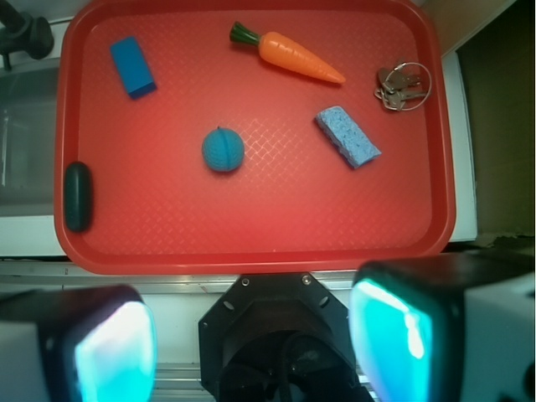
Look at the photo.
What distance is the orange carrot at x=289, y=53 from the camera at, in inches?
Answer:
about 10.7 in
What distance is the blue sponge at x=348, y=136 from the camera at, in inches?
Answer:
about 10.5 in
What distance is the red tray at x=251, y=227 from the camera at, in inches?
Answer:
about 11.0 in
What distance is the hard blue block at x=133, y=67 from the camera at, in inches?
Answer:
about 10.8 in
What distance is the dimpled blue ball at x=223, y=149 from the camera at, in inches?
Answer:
about 10.0 in
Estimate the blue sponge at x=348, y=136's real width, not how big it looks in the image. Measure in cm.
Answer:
about 2.9 cm
